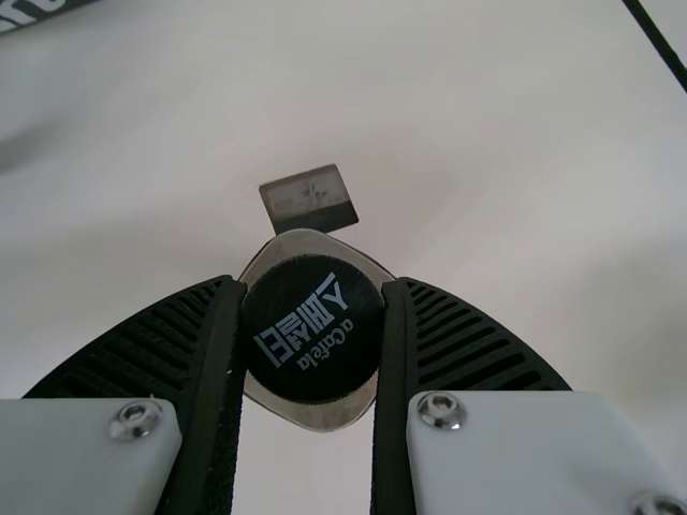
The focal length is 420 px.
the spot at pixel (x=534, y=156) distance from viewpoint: 35 cm
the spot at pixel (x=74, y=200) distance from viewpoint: 29 cm
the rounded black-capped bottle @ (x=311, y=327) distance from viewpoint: 11 cm
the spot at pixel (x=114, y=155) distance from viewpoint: 30 cm
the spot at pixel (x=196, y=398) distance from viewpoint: 8 cm
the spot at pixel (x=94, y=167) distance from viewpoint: 30 cm
